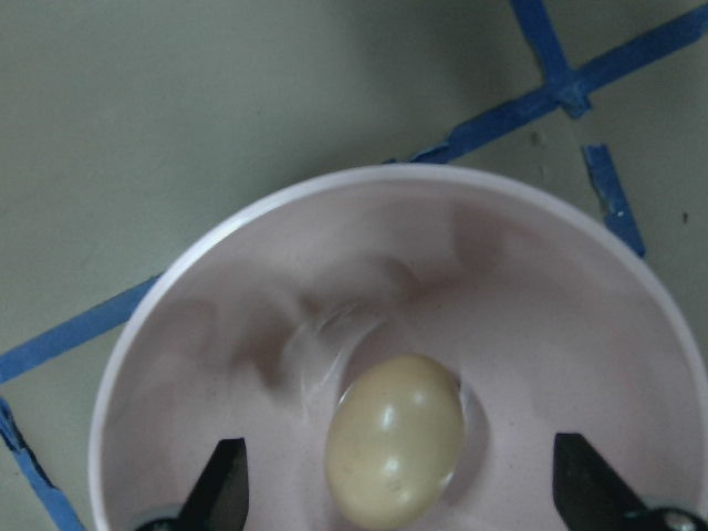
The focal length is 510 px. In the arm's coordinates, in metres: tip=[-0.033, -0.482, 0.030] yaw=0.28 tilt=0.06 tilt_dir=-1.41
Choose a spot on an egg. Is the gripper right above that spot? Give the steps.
Egg: pixel (395, 437)
Spot straight below the gripper: (396, 450)
Error right in the picture ≈ -0.001 m
Error up in the picture ≈ 0.008 m
Picture right, in the arm's axes = (cos(yaw), sin(yaw)) = (cos(0.28), sin(0.28)) = (0.961, 0.276)
Picture up, in the arm's axes = (-sin(yaw), cos(yaw)) = (-0.276, 0.961)
Move = error right × picture right + error up × picture up = -0.001 × (0.961, 0.276) + 0.008 × (-0.276, 0.961) = (-0.003, 0.007) m
Target = tip + move = (-0.033, -0.482) + (-0.003, 0.007) = (-0.036, -0.475) m
Length of the move = √((-0.003)² + 0.007²) = 0.008 m
Lined up (within 0.02 m)? 0.008 < 0.02, so yes
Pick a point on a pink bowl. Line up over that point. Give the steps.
Pink bowl: pixel (499, 277)
Spot straight below the gripper: (396, 450)
Error right in the picture ≈ 0.032 m
Error up in the picture ≈ 0.054 m
Picture right, in the arm's axes = (cos(yaw), sin(yaw)) = (cos(0.28), sin(0.28)) = (0.961, 0.276)
Picture up, in the arm's axes = (-sin(yaw), cos(yaw)) = (-0.276, 0.961)
Move = error right × picture right + error up × picture up = 0.032 × (0.961, 0.276) + 0.054 × (-0.276, 0.961) = (0.016, 0.061) m
Target = tip + move = (-0.033, -0.482) + (0.016, 0.061) = (-0.017, -0.421) m
Length of the move = √(0.016² + 0.061²) = 0.063 m
Lined up to begin with (within 0.02 m)? 0.063 ≥ 0.02, so no
